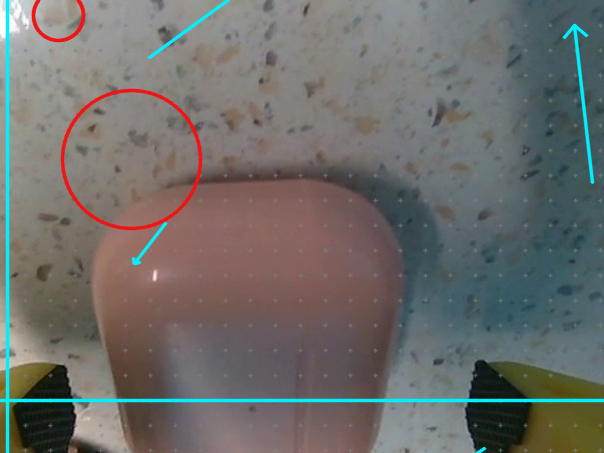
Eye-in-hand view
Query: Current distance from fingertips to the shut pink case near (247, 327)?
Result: approx 1.0 in
